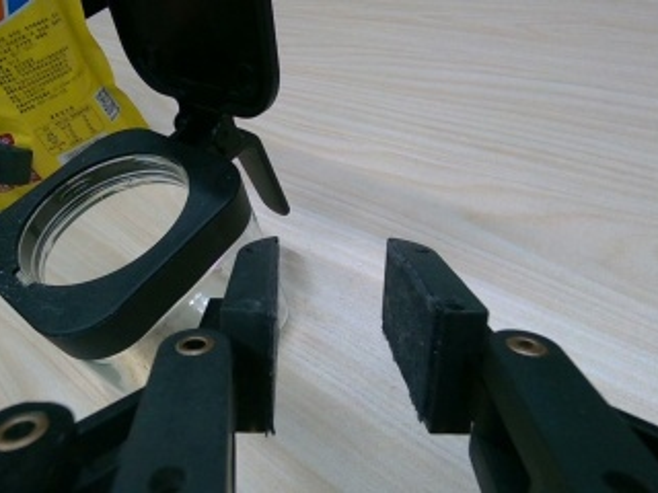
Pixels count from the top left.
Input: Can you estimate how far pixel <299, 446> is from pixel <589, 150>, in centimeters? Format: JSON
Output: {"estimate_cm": 20.5}
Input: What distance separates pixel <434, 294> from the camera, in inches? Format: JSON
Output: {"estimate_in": 3.2}
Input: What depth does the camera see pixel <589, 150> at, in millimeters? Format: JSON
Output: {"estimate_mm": 241}
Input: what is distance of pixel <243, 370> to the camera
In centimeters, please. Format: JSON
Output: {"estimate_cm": 7.6}
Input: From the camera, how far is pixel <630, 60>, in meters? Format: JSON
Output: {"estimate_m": 0.286}
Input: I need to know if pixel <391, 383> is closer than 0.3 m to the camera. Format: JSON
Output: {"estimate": true}
